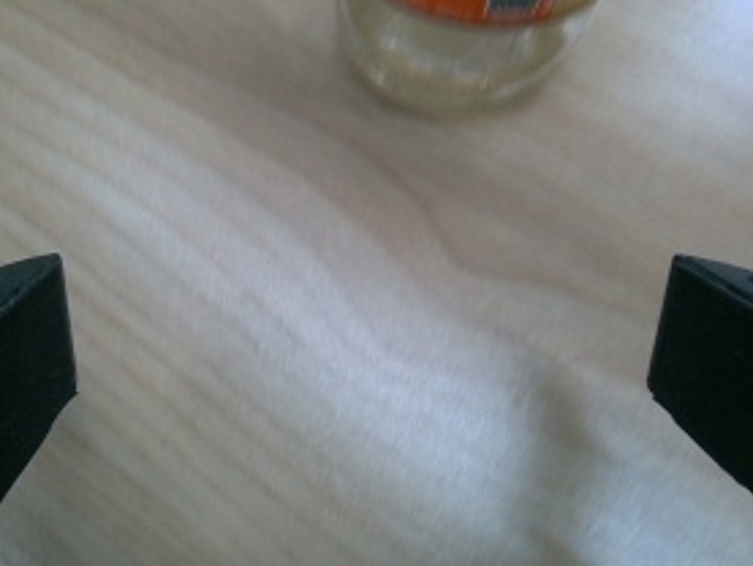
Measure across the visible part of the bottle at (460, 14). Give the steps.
True size: about 5.5 cm
Opposite edges: (338, 14), (585, 14)
Size in the image = 585 - 338 = 247 px
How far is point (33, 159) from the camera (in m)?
0.145
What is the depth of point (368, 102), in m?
0.149
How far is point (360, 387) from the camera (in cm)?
11.8
